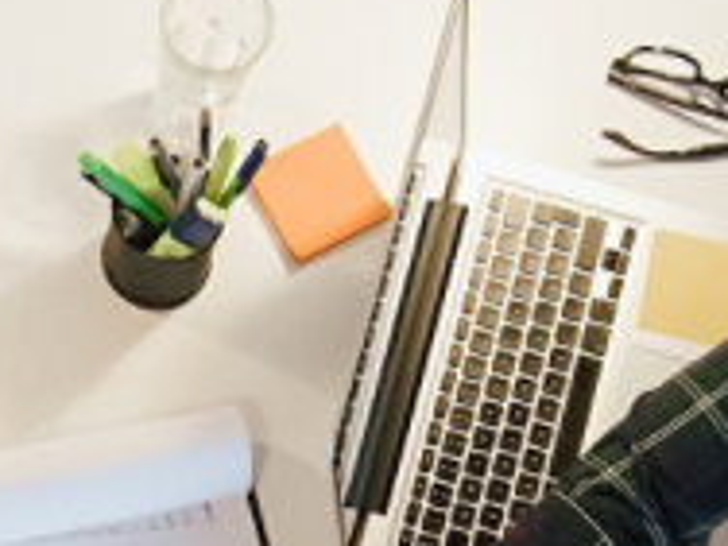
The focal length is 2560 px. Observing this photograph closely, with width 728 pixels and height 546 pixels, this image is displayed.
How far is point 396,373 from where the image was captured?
62.2 inches

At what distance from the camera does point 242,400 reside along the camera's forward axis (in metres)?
1.62

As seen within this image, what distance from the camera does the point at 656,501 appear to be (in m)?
1.52

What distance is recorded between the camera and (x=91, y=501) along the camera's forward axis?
154cm

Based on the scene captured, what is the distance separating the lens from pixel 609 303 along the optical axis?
165 cm

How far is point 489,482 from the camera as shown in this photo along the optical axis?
1613 millimetres

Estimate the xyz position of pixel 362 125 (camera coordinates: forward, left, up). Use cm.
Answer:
(168, 1, 10)

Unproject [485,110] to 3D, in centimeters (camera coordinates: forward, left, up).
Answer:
(170, -7, 11)

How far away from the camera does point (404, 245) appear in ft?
5.23

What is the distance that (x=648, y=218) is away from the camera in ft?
5.46

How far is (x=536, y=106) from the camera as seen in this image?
1703 millimetres

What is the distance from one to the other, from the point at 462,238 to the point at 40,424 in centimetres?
29

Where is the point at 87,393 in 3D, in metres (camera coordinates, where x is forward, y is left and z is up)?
(1.61, 0.18, -0.08)
